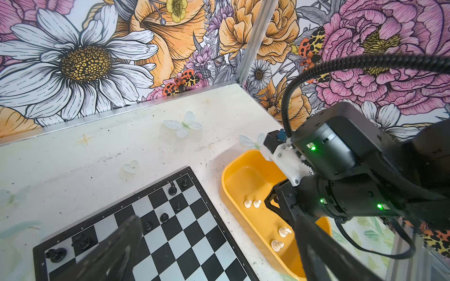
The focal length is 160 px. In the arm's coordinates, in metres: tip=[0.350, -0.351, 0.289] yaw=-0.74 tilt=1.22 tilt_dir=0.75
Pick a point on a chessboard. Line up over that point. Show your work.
Chessboard: pixel (188, 249)
Going straight down, the gripper lands at: (183, 270)
Gap right in the picture ~ 0.004 m
Gap up in the picture ~ 0.028 m
Picture right, in the arm's axes = (cos(yaw), sin(yaw)) = (cos(-0.74), sin(-0.74)) = (0.738, -0.674)
Picture up, in the arm's axes = (-sin(yaw), cos(yaw)) = (0.674, 0.738)
Move = gap right * picture right + gap up * picture up = 0.004 * (0.738, -0.674) + 0.028 * (0.674, 0.738) = (0.022, 0.018) m
Target = tip + move = (0.350, -0.351) + (0.022, 0.018) = (0.372, -0.333) m
Distance to move = sqrt(0.022**2 + 0.018**2) = 0.028 m
Lined up already (within 0.02 m)? 0.028 >= 0.02, so no
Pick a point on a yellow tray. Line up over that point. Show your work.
Yellow tray: pixel (250, 176)
Going straight down, the gripper lands at: (183, 270)
Gap right in the picture ~ 0.158 m
Gap up in the picture ~ 0.195 m
Picture right, in the arm's axes = (cos(yaw), sin(yaw)) = (cos(-0.74), sin(-0.74)) = (0.738, -0.674)
Picture up, in the arm's axes = (-sin(yaw), cos(yaw)) = (0.674, 0.738)
Move = gap right * picture right + gap up * picture up = 0.158 * (0.738, -0.674) + 0.195 * (0.674, 0.738) = (0.248, 0.037) m
Target = tip + move = (0.350, -0.351) + (0.248, 0.037) = (0.598, -0.314) m
Distance to move = sqrt(0.248**2 + 0.037**2) = 0.251 m
Lined up already (within 0.02 m)? 0.251 >= 0.02, so no
